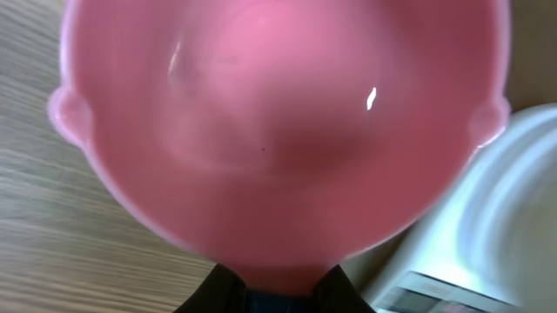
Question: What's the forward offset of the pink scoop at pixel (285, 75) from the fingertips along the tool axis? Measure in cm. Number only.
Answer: 6.1

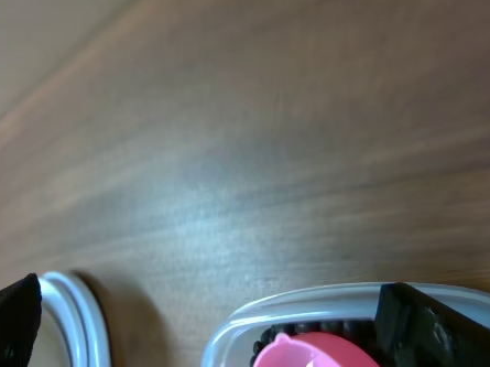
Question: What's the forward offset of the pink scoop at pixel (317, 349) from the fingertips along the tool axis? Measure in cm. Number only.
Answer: 3.6

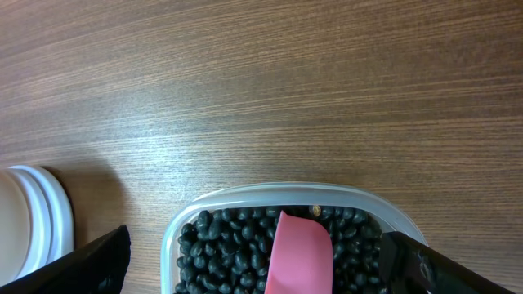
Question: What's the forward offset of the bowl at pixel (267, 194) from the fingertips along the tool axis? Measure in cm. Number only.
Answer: 6.1

